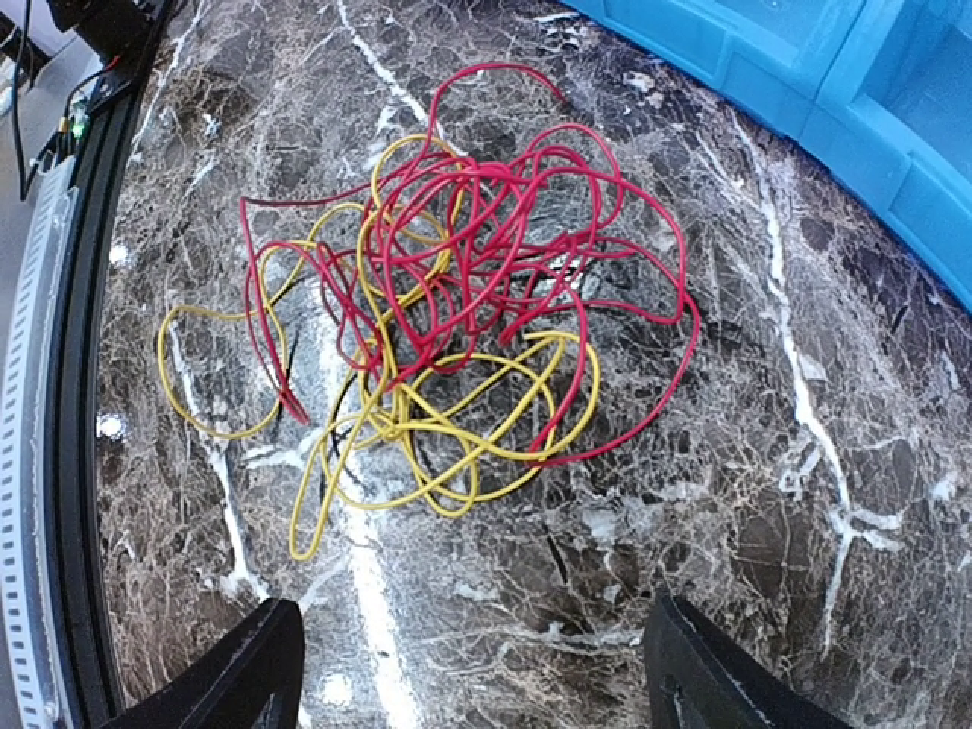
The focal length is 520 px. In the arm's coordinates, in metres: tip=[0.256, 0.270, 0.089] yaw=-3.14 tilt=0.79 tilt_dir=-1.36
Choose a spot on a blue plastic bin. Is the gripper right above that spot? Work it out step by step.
Blue plastic bin: pixel (858, 79)
Spot straight below the gripper: (522, 590)
Gap right in the picture ≈ 0.131 m
Gap up in the picture ≈ 0.149 m
Picture right, in the arm's axes = (cos(yaw), sin(yaw)) = (cos(-3.14), sin(-3.14)) = (-1.000, -0.002)
Picture up, in the arm's axes = (-sin(yaw), cos(yaw)) = (0.002, -1.000)
Move = gap right × picture right + gap up × picture up = 0.131 × (-1.000, -0.002) + 0.149 × (0.002, -1.000) = (-0.131, -0.149) m
New position = tip + move = (0.256, 0.270) + (-0.131, -0.149) = (0.125, 0.121) m
Distance to move = √((-0.131)² + (-0.149)²) = 0.198 m
Lined up (within 0.02 m)? 0.198 ≥ 0.02, so no
